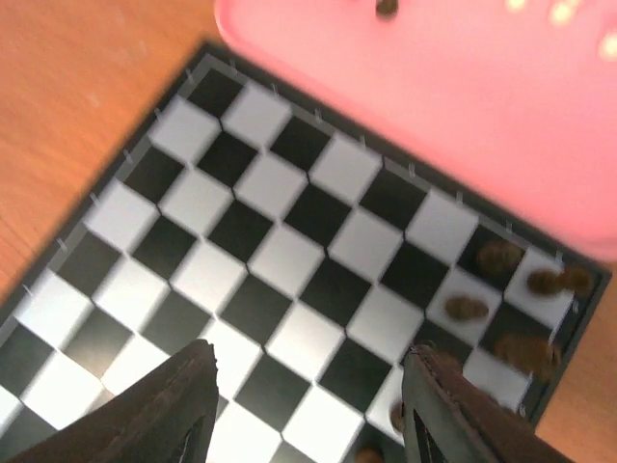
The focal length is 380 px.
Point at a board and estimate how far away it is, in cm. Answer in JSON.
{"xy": [254, 224], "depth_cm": 21.7}
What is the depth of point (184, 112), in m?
0.232
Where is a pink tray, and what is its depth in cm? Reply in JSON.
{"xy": [499, 95], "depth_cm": 24.4}
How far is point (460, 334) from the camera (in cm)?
20.4
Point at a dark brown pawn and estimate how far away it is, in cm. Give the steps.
Pixel: (543, 282)
Edges: (545, 269), (545, 295)
Size in pixels = 295 − 269 = 26 px
Actual size ≈ 1.4 cm
Distance from the camera = focal length × actual size ÷ size in pixels = 380 × 1.4 ÷ 26 = 20.5 cm
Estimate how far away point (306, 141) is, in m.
0.227
